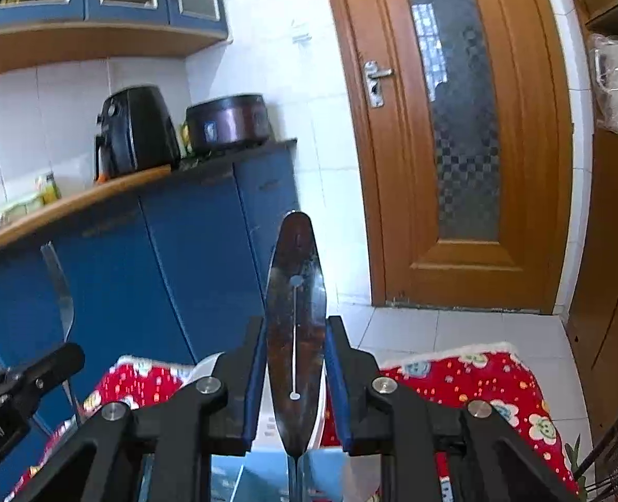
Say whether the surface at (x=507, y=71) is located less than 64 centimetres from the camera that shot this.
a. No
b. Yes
a. No
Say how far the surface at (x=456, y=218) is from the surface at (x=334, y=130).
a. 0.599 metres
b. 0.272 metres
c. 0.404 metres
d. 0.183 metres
a. 0.599 metres
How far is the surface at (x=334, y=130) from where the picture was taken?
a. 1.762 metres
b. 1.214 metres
b. 1.214 metres
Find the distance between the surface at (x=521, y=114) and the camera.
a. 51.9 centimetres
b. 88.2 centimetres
b. 88.2 centimetres
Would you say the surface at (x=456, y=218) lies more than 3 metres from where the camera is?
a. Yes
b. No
b. No
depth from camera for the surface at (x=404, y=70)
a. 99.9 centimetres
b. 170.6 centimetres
a. 99.9 centimetres
